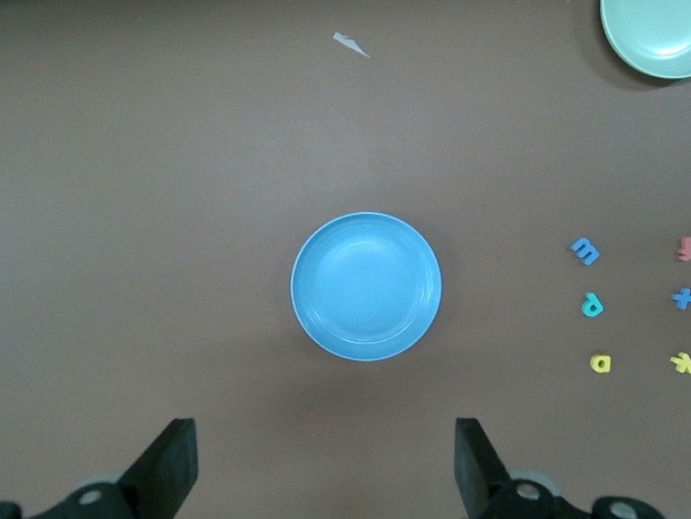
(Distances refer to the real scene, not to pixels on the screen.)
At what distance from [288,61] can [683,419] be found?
74.9 centimetres

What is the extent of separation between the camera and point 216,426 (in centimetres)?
61.4

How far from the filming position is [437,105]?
58.1 cm

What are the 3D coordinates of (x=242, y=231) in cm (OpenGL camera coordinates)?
(-13.7, 3.7, -59.3)

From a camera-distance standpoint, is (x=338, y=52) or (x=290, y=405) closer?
(x=338, y=52)

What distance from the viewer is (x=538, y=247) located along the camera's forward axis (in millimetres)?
598

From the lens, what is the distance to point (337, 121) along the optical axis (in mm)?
582

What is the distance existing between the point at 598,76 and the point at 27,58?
2.462 feet

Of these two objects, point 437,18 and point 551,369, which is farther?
point 551,369

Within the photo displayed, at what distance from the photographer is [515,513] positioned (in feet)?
0.313

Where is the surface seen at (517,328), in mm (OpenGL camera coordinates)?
(240, -96, -606)

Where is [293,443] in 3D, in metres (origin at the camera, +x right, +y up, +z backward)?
(-0.072, -0.260, -0.617)

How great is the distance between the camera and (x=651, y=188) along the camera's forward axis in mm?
593

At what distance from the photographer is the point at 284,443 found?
0.616m

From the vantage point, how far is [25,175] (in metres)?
0.585

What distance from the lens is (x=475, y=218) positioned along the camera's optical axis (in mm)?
594

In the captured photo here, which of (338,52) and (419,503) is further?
(419,503)

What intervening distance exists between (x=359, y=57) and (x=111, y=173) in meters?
0.362

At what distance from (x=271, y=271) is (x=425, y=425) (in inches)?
12.06

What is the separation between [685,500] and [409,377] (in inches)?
17.80

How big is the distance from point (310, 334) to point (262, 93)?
32.3cm
